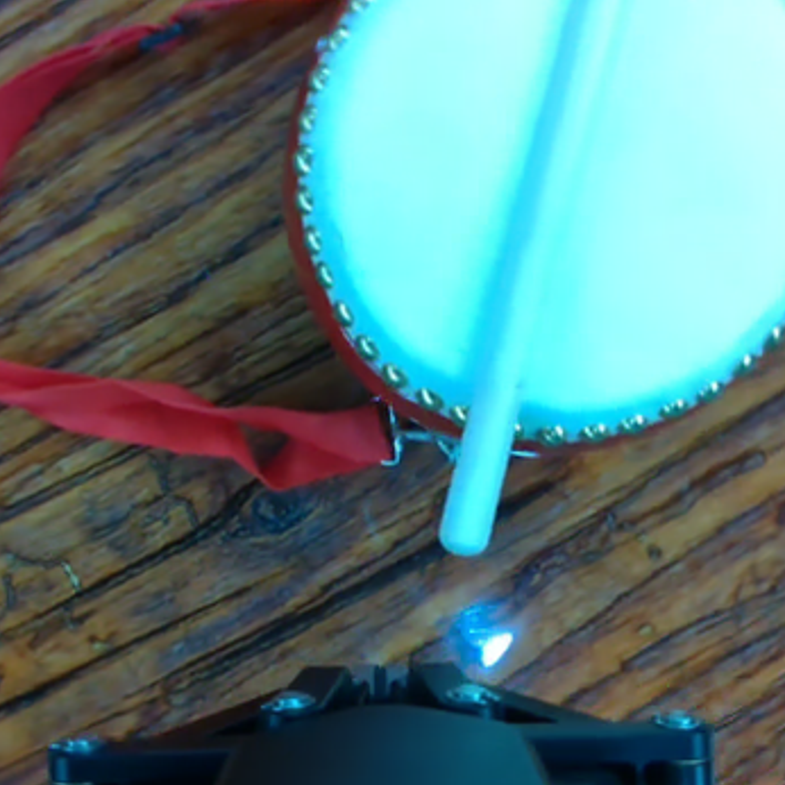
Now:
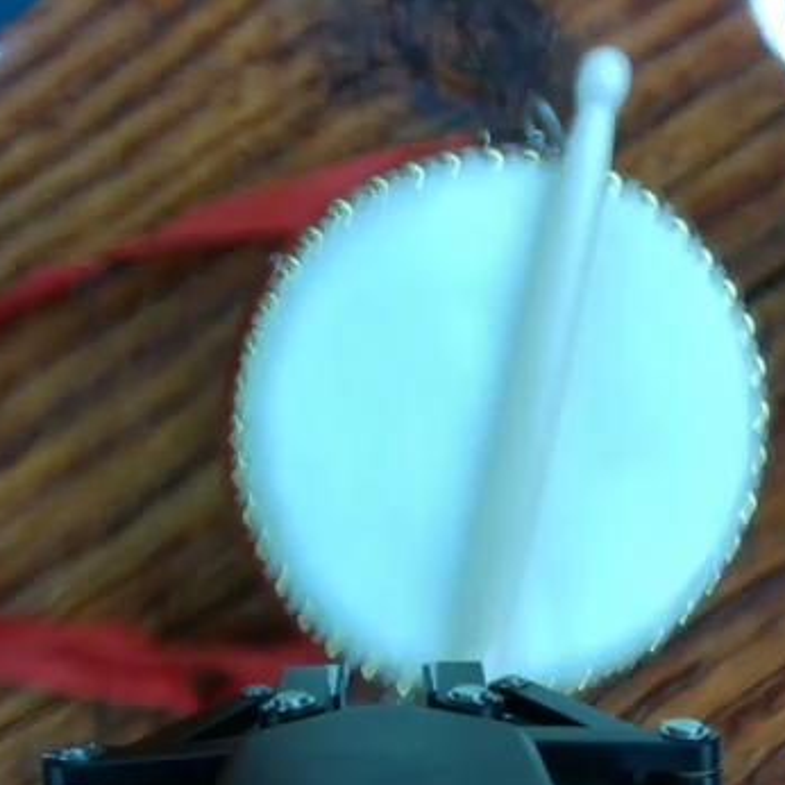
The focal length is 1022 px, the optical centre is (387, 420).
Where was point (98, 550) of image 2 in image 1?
[161, 315]
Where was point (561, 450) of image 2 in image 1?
[628, 187]
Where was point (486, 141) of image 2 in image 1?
out of view
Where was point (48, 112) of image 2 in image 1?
out of view
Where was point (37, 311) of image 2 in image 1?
[104, 73]
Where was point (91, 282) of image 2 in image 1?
[158, 44]
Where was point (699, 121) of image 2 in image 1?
out of view
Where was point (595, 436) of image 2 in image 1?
[664, 174]
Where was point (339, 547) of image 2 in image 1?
[399, 278]
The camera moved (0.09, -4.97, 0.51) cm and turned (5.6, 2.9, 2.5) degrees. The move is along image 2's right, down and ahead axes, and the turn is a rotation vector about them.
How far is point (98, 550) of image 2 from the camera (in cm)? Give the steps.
In image 1: (161, 315)
Lens distortion: small
Corrected for the turn = (161, 315) rotated by (-5.6, -2.9, -2.5) degrees = (105, 426)
Parallax in y = 426 - 550 = -124 px
Pixels from centre = 426 - 420 = 6 px
Depth = (focal length * move down - pixels from centre * move ahead) / parallax = (1022 * (-4.97) - 6 * 0.51) / (-124) = (-5079.34 - 3.06) / (-124) = -5082.4 / (-124) = 41.0 cm
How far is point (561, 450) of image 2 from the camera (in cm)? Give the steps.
In image 1: (628, 187)
Lens distortion: small
Corrected for the turn = (628, 187) rotated by (-5.6, -2.9, -2.5) degrees = (562, 283)
Parallax in y = 283 - 450 = -167 px
Pixels from centre = 283 - 420 = -137 px
Depth = (focal length * move down - pixels from centre * move ahead) / parallax = (1022 * (-4.97) - (-137) * 0.51) / (-167) = (-5079.34 - (-69.87)) / (-167) = -5009.47 / (-167) = 30.0 cm
